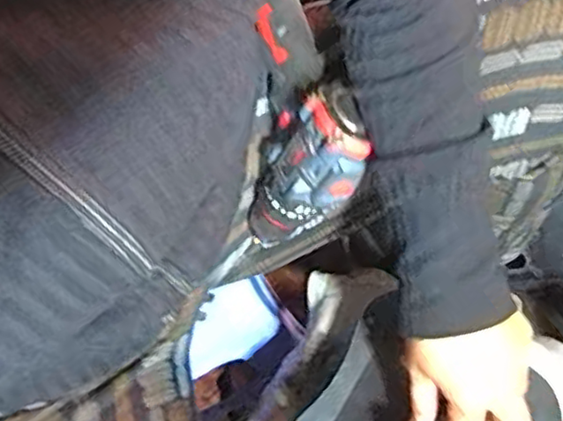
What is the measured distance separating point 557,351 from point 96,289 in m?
0.410

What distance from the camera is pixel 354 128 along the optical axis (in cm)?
41.5

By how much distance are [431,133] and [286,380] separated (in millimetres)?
279

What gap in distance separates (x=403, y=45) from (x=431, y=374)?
207 mm

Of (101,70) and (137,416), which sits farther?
(137,416)

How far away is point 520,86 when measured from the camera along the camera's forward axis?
431 millimetres

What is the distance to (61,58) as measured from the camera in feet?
0.666

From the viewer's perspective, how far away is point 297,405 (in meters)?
0.557

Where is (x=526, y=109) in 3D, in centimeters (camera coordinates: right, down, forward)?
(17.4, -7.2, 44.2)

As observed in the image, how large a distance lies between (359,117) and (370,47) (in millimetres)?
48

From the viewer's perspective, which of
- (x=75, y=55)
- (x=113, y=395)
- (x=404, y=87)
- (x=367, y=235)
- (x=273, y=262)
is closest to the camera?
(x=75, y=55)

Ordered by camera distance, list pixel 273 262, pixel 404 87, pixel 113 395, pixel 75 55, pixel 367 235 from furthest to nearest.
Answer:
pixel 367 235, pixel 273 262, pixel 113 395, pixel 404 87, pixel 75 55

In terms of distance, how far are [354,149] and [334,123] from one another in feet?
0.068

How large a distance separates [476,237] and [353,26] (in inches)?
5.97

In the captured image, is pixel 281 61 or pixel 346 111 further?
pixel 281 61

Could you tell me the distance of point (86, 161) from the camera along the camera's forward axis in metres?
0.223

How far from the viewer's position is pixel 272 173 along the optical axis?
47.5 centimetres

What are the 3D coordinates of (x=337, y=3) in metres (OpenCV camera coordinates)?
(0.036, -0.131, 0.404)

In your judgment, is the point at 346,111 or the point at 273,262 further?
the point at 273,262

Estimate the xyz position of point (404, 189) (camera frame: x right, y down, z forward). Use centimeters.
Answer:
(7.6, -1.3, 39.6)

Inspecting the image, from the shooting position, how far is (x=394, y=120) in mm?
395

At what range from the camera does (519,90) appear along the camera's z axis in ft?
1.421

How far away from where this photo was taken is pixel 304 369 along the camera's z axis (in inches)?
22.47
